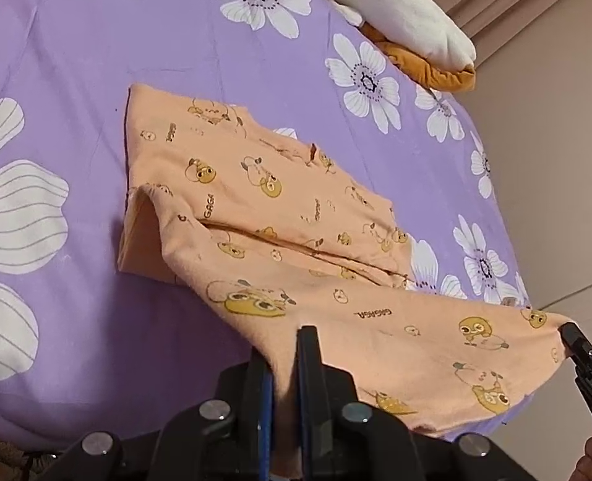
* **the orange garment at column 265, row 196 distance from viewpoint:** 358 mm
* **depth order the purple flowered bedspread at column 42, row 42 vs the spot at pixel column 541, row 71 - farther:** the spot at pixel column 541, row 71
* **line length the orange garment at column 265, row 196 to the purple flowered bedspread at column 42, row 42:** 271 mm
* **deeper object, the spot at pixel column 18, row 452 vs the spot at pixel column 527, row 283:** the spot at pixel column 527, row 283
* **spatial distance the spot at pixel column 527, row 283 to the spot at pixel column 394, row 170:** 953 mm
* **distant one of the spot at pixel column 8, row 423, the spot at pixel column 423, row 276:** the spot at pixel column 423, row 276
